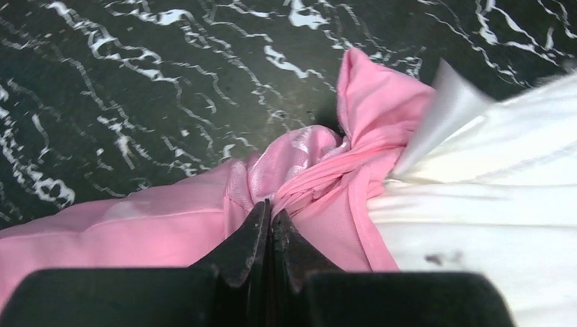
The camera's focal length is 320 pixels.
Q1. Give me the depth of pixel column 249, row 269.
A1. 2.9 inches

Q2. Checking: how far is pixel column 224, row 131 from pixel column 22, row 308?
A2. 12.2 inches

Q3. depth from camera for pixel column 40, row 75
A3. 12.7 inches

